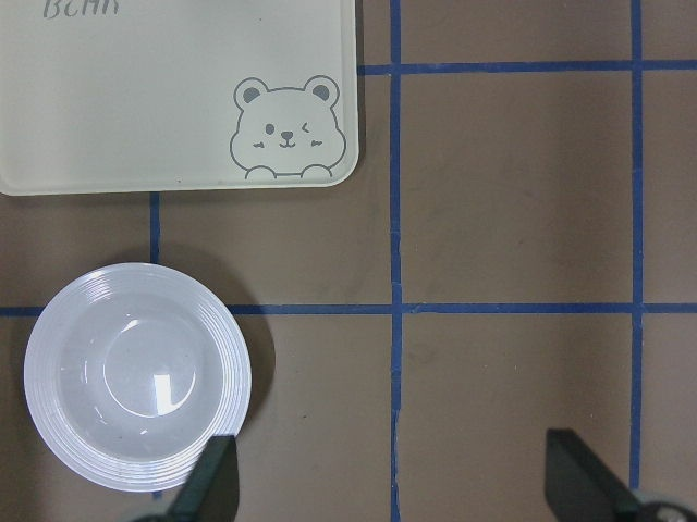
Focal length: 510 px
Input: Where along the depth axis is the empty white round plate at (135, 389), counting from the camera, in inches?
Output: I'd say 20.1 in.
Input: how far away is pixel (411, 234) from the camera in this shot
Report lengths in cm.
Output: Maybe 50.6 cm.
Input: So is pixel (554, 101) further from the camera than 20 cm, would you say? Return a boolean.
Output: true
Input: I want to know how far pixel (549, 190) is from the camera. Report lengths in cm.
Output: That's 50.0 cm.
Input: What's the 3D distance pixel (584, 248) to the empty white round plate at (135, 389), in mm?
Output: The distance is about 470 mm.
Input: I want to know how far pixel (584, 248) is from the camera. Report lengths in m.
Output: 0.500 m or so.
